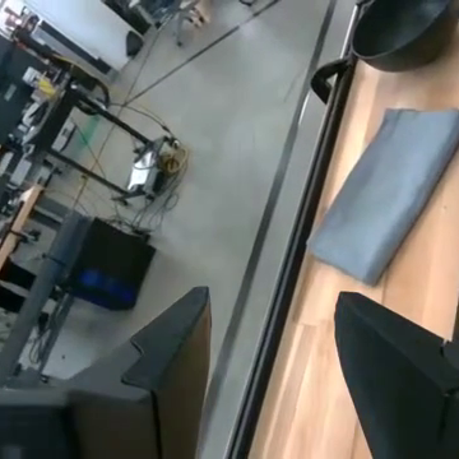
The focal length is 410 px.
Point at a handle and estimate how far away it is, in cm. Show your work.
Location: (335, 68)
Edges: (316, 94), (338, 60)
Span in pixels = sqrt((338 - 316)**2 + (94 - 60)**2) = 40 px
Actual span ~ 6.4 cm
Depth = focal length * actual span / span in pixels = 410 * 6.4 / 40 = 65.6 cm
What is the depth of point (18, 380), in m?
2.716
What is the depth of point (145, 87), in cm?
491.7
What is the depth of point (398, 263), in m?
0.470
